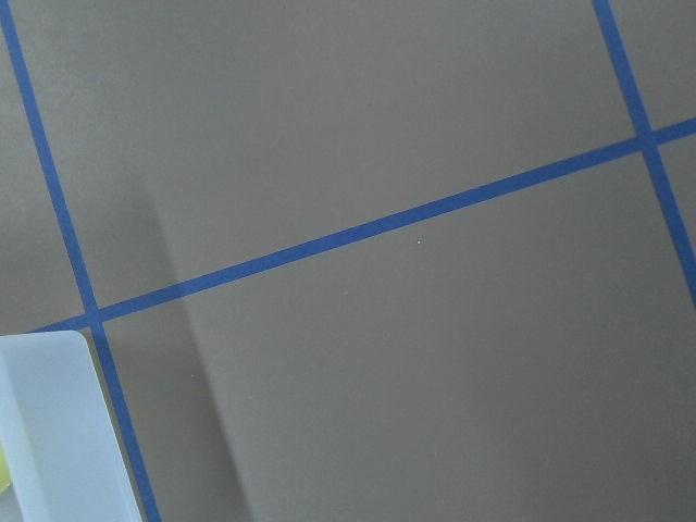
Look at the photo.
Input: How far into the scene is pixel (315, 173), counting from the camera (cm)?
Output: 34.8 centimeters
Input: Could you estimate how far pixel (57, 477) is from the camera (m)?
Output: 0.295 meters
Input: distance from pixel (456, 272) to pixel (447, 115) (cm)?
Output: 10.5 centimeters
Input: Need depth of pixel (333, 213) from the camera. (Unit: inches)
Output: 13.6 inches
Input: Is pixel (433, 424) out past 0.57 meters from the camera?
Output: No
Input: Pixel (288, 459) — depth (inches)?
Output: 13.8 inches
